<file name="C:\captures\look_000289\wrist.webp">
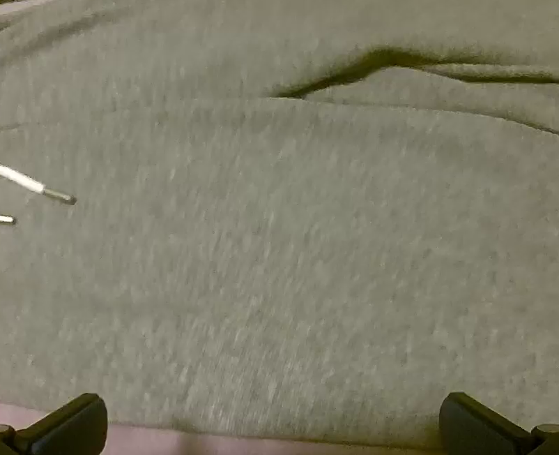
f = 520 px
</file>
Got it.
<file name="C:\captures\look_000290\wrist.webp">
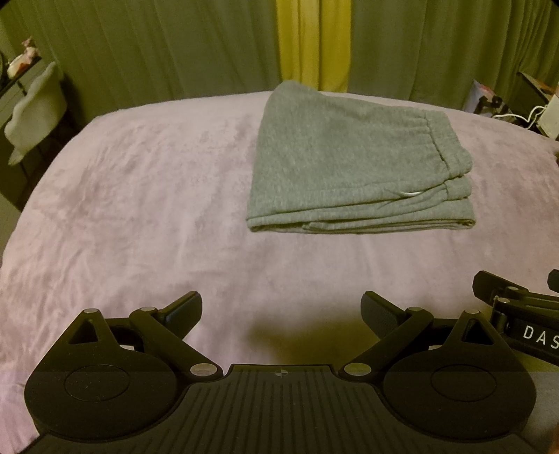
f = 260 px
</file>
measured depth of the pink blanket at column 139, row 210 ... 407 mm.
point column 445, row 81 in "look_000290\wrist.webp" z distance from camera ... 1017 mm.
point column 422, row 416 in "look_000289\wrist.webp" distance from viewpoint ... 204 mm.
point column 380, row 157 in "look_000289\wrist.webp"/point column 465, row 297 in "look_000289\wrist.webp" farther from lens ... Point column 380, row 157 in "look_000289\wrist.webp".
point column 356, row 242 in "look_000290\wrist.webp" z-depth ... 363 mm.
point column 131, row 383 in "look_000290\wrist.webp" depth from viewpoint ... 50 mm.
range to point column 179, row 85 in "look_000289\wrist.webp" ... 315 mm.
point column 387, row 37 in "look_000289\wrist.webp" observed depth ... 318 mm.
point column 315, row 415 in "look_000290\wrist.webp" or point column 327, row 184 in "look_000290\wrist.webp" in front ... Point column 315, row 415 in "look_000290\wrist.webp".
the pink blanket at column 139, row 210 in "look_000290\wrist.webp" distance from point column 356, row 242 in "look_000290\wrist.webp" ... 357 mm.
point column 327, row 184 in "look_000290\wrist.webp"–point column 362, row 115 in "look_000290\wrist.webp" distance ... 178 mm.
